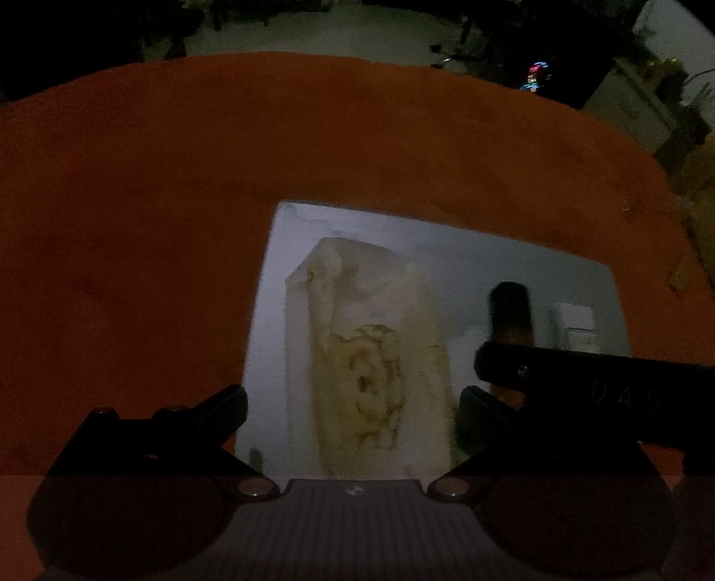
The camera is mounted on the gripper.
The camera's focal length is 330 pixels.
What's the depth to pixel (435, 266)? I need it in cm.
28.8

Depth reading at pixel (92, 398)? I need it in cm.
25.6

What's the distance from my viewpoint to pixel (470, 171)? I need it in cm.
41.6

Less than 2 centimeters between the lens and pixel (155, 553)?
Nope

